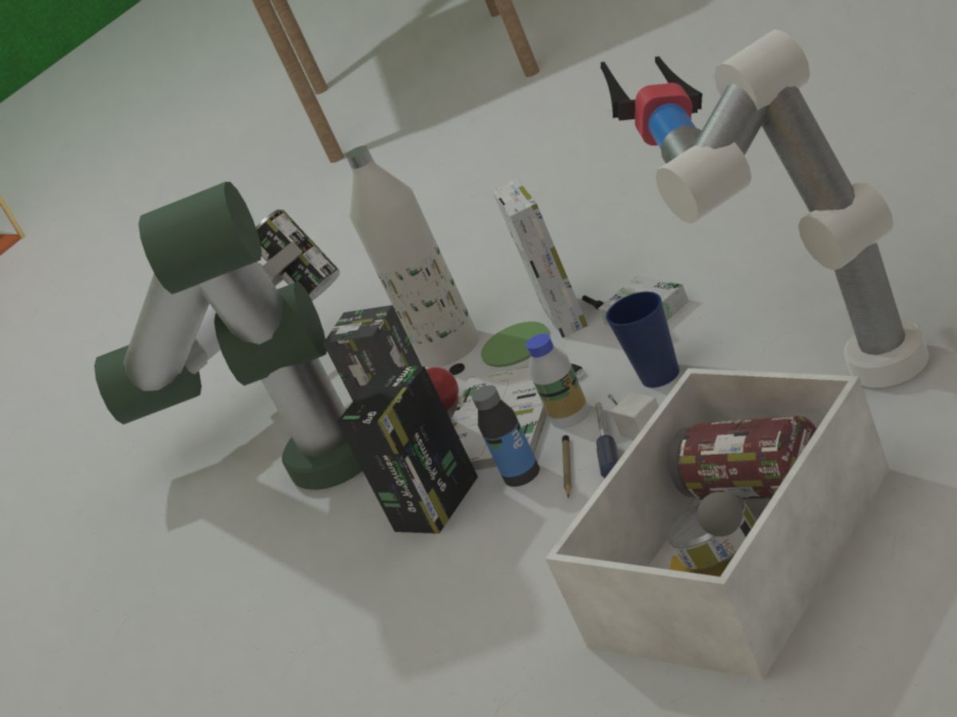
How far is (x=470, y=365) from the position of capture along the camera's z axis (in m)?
2.227

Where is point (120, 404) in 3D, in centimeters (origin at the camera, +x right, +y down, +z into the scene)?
(-46.3, 5.9, 218.5)

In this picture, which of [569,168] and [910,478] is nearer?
[910,478]

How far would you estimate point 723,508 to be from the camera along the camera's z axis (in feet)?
5.228

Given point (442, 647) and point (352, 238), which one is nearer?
point (442, 647)

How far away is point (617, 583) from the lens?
1.578 metres

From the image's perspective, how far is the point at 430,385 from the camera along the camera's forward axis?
6.323ft

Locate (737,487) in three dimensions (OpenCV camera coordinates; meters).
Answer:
(0.258, 0.128, 1.684)

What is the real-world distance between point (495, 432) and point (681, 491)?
10.21 inches

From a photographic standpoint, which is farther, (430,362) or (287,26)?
(287,26)

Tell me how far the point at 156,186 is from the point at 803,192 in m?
1.782

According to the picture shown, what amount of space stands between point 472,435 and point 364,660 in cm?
36.3

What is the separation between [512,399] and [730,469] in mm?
464

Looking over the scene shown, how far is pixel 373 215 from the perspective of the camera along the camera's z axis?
2139 mm

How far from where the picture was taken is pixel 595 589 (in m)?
1.604

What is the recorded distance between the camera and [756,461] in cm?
165.5

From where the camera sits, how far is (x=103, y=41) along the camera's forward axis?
429.8 cm
